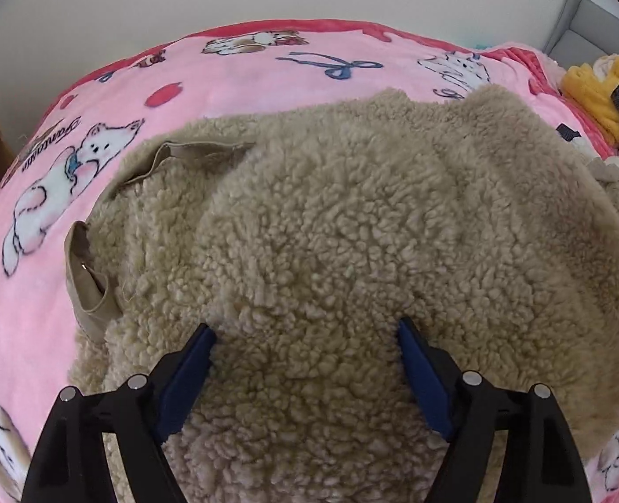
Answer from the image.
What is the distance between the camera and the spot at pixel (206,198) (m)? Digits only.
0.142

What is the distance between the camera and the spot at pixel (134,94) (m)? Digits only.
0.402

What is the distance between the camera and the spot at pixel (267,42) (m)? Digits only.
0.505

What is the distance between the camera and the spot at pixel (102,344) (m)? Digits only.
0.109

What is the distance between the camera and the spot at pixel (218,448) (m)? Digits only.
0.081

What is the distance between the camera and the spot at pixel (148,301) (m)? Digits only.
0.111

